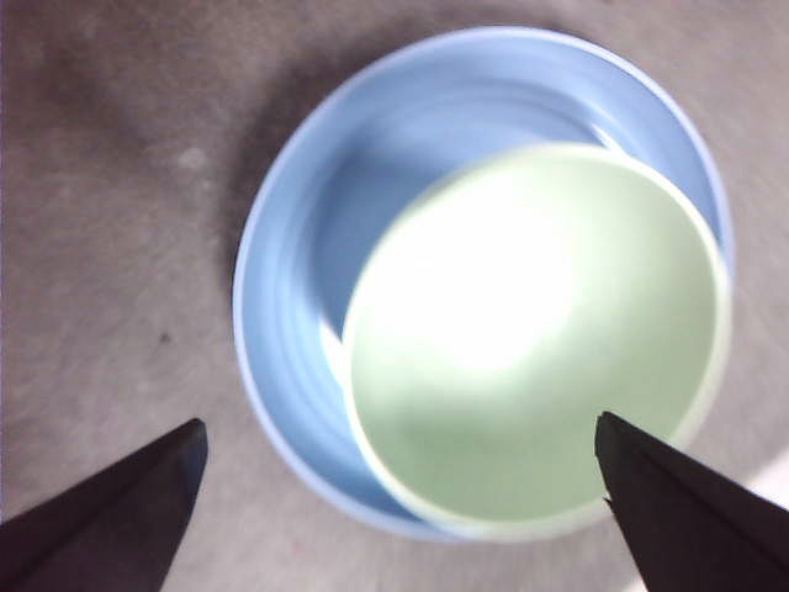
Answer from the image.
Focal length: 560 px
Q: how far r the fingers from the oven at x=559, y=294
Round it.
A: I can't find the oven in this picture.
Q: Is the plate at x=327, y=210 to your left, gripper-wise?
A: yes
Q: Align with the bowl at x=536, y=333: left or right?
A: right
